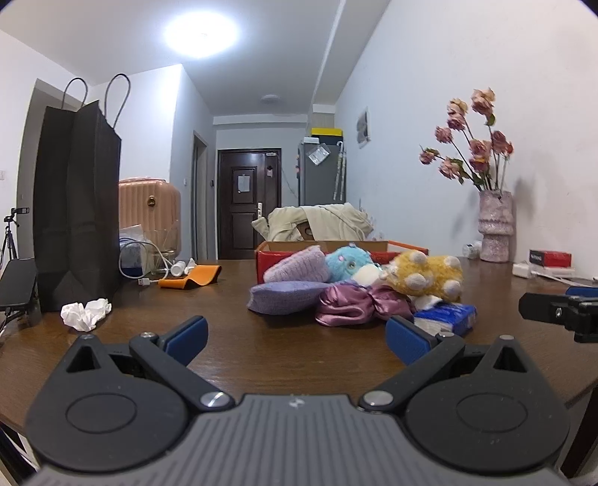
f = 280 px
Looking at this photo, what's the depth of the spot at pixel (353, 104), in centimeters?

273.8 cm

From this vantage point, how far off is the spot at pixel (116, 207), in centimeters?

52.0 cm

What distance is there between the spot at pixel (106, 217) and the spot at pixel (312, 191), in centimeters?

301.0 cm

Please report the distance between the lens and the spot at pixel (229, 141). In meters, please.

4.791 m

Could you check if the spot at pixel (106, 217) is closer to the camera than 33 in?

yes

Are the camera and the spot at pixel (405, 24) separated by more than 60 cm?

yes

